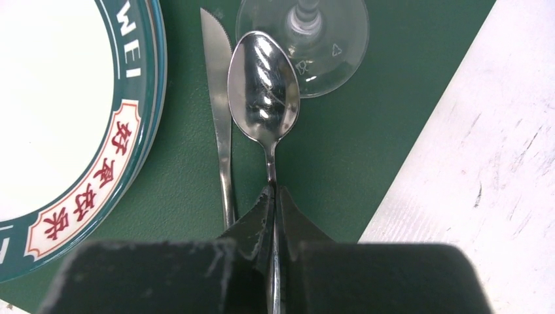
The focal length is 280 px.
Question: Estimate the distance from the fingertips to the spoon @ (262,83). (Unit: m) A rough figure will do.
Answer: 0.06m

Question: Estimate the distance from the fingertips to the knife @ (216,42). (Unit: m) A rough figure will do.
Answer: 0.08m

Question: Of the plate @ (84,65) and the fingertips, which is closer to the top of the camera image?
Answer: the plate @ (84,65)

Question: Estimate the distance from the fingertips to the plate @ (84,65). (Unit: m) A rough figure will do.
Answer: 0.11m

